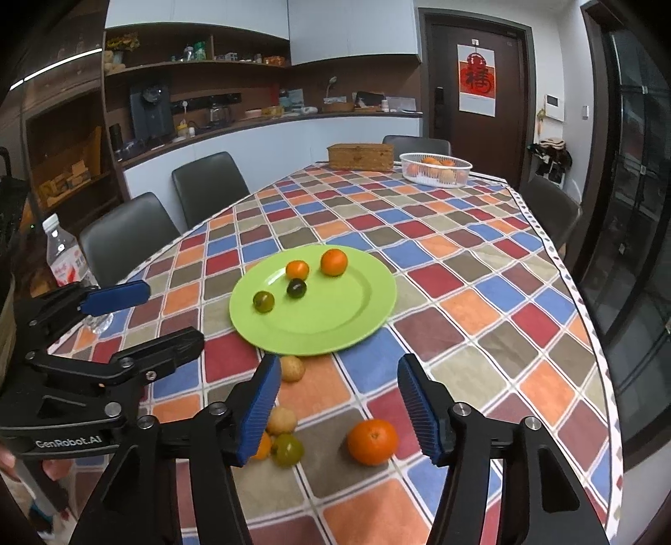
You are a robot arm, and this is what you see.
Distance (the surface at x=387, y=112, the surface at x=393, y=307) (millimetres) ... 1931
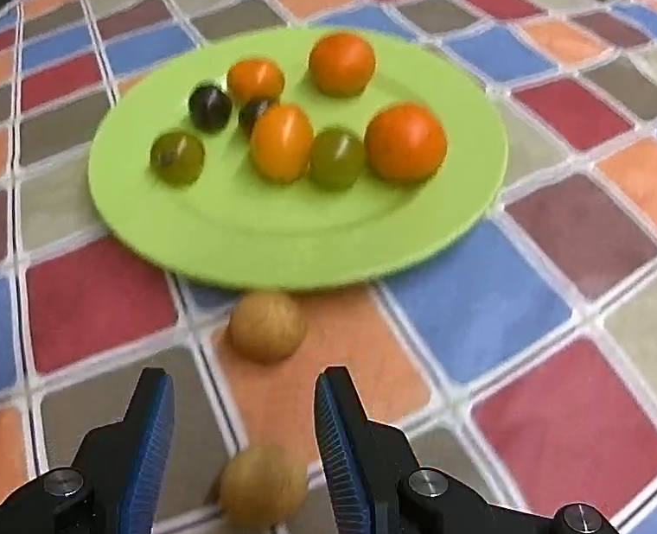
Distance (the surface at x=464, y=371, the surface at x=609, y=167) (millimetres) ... 166
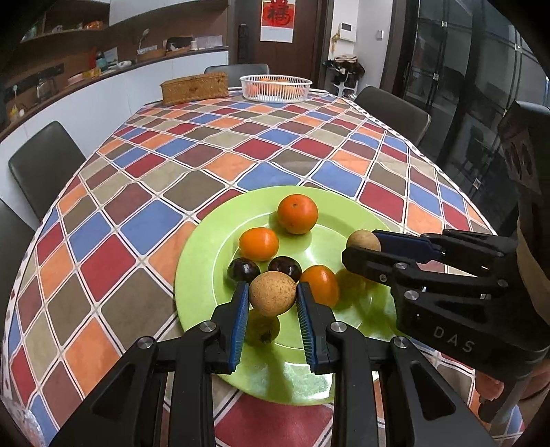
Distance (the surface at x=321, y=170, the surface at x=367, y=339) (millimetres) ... 285
